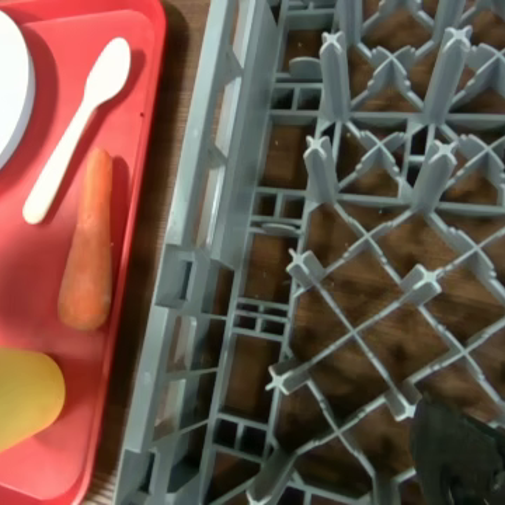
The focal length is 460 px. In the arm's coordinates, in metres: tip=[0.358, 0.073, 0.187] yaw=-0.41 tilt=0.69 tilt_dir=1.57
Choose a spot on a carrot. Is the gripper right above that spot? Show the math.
Carrot: pixel (84, 293)
Spot straight below the gripper: (273, 379)
Gap right in the image ≈ -0.131 m
Gap up in the image ≈ 0.046 m
Image right, in the arm's axes = (cos(yaw), sin(yaw)) = (cos(-0.41), sin(-0.41)) = (0.917, -0.399)
Image up, in the arm's axes = (-sin(yaw), cos(yaw)) = (0.399, 0.917)
Move = gap right * image right + gap up * image up = -0.131 * (0.917, -0.399) + 0.046 * (0.399, 0.917) = (-0.102, 0.094) m
Goal = tip + move = (0.358, 0.073) + (-0.102, 0.094) = (0.256, 0.167) m
Length of the move = sqrt((-0.102)^2 + 0.094^2) = 0.139 m
Lined up (within 0.02 m)? 0.139 >= 0.02, so no
